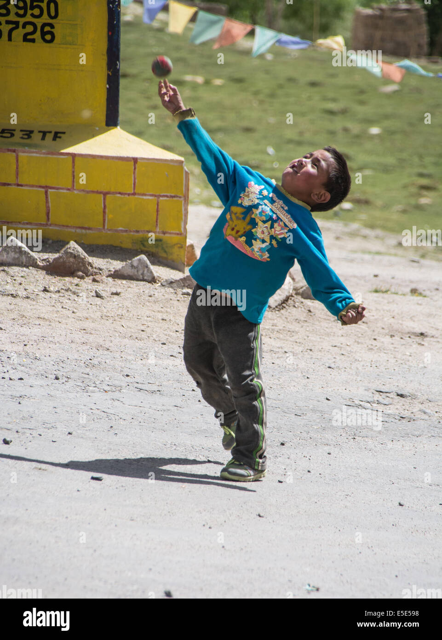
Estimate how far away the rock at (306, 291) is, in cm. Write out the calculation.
Edges: (305, 284), (313, 300)
True span ≈ 13.6 cm
Span in the image = √((313 - 305)² + (300 - 284)²) = 18 px
Focal length ≈ 1300 px
Depth = focal length · true span / span in the image = 1300 · 13.6 / 18 = 982.2 cm
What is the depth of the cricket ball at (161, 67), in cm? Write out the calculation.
Edges: (161, 55), (161, 78)
True span ≈ 10.3 cm
Span in the image = 78 - 55 = 23 px
Depth = focal length · true span / span in the image = 1300 · 10.3 / 23 = 582.2 cm
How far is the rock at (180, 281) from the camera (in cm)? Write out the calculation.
Edges: (160, 282), (195, 283)
True span ≈ 25.5 cm
Span in the image = √((195 - 160)² + (283 - 282)²) = 35 px
Depth = focal length · true span / span in the image = 1300 · 25.5 / 35 = 947.1 cm
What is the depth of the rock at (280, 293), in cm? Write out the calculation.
Edges: (291, 279), (269, 308)
True span ≈ 28.1 cm
Span in the image = √((291 - 269)² + (308 - 279)²) = 36 px
Depth = focal length · true span / span in the image = 1300 · 28.1 / 36 = 1014.7 cm
